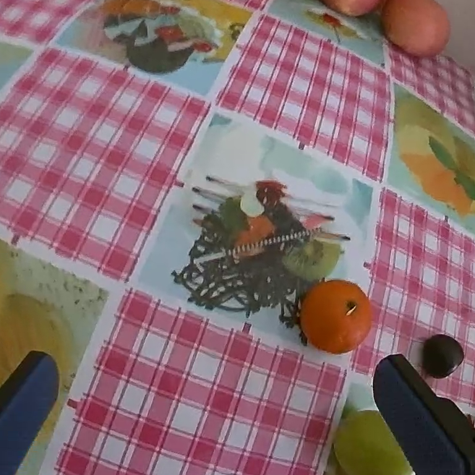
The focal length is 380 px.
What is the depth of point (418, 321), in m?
0.209
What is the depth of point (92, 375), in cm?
16.1
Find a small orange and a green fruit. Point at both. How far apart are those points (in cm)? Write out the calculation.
Small orange: pixel (334, 314), depth ≈ 16.8 cm
Green fruit: pixel (368, 453), depth ≈ 14.6 cm
Gap across the image ≈ 6.6 cm
Depth gap = 16.8 - 14.6 = 2.2 cm
Total distance = sqrt(gap across the image^2 + depth gap^2) = sqrt(6.6^2 + 2.2^2) = 7.0 cm
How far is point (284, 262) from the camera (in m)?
0.202
